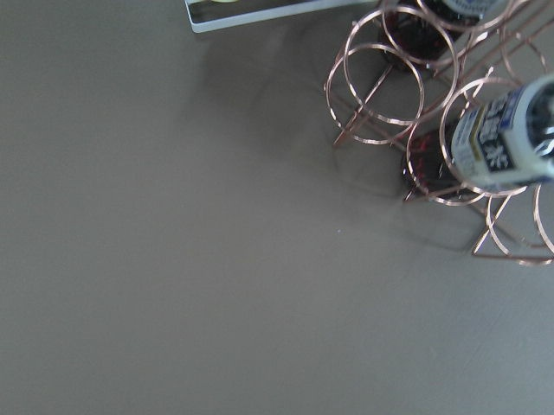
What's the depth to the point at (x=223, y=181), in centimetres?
Approximately 36.8 centimetres.
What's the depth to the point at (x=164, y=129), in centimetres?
Approximately 36.9 centimetres.
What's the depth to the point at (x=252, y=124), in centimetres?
Approximately 37.2 centimetres.
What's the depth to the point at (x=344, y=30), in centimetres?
Approximately 38.0 centimetres.
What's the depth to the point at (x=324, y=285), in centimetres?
Approximately 36.6 centimetres.
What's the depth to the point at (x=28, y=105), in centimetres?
Approximately 36.6 centimetres.
